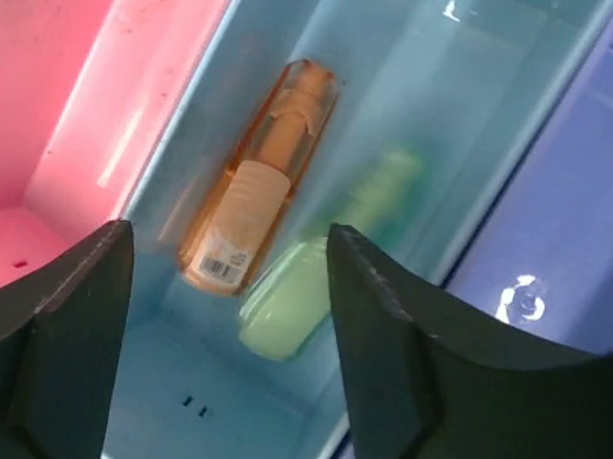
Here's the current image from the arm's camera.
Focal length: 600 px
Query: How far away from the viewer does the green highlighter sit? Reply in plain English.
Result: Roughly 0.198 m.
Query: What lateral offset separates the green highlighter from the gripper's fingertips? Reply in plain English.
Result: It comes to 0.019 m right.
